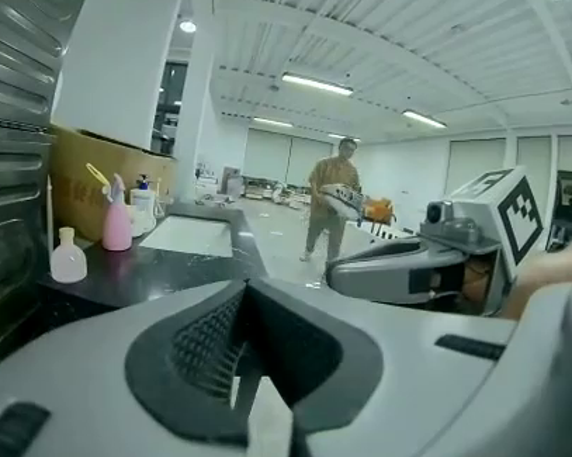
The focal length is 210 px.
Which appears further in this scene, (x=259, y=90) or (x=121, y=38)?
(x=259, y=90)

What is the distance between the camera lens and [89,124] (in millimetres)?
916

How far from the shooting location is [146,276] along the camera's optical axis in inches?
16.86

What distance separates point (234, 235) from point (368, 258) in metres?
0.731

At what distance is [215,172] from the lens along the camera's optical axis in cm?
446.9

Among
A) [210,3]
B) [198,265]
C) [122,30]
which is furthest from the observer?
[210,3]

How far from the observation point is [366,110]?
4.158 metres

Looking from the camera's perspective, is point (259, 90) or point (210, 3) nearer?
point (210, 3)

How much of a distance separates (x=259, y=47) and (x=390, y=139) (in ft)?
13.057

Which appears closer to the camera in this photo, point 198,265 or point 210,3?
point 198,265

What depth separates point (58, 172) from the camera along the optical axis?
0.552 metres

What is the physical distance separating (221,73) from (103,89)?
3.045 metres

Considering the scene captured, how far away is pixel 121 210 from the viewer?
1.546ft

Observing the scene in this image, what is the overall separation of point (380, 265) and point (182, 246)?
2.035 feet

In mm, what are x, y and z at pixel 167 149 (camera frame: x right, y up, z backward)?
(-1261, 821, -1932)

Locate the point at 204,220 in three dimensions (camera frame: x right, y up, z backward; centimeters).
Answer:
(-40.4, 3.3, -101.2)

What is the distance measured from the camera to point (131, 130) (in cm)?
103.9

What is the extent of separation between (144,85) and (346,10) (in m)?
2.167

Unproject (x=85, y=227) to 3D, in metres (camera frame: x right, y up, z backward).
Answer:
(-0.837, -0.039, -0.664)

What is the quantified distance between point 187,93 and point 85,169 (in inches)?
66.41

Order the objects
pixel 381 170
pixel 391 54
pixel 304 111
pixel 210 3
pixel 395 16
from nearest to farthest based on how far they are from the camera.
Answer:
1. pixel 210 3
2. pixel 395 16
3. pixel 391 54
4. pixel 304 111
5. pixel 381 170

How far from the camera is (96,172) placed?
42.4 centimetres

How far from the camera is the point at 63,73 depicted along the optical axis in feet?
2.338
